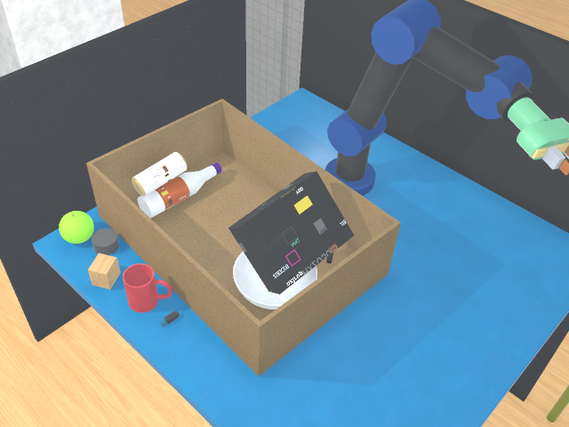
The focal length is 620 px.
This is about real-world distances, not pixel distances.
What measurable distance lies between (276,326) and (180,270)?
0.250 meters

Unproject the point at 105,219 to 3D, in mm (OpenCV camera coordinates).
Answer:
(-439, 14, 1504)

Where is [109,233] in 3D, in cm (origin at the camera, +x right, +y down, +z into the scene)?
(-41.0, 4.7, 144.3)

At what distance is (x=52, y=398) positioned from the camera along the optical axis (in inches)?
75.86

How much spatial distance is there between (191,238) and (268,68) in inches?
43.85

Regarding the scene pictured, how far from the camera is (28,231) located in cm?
178.9

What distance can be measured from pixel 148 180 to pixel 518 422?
1.367 m

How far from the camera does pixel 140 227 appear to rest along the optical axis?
1339mm

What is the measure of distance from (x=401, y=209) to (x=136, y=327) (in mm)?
721

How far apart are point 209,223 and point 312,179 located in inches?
12.99

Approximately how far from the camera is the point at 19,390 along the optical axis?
76.52 inches

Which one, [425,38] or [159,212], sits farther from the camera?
[159,212]

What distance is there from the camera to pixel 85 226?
1.422 meters

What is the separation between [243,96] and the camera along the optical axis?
2.216 metres

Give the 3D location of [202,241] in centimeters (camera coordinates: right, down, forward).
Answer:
(-19.7, 6.7, 147.5)

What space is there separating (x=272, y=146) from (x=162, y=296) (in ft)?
1.512

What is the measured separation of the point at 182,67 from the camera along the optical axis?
1915 millimetres

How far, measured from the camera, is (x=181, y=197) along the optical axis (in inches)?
60.47

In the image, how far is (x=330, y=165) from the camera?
1645 mm
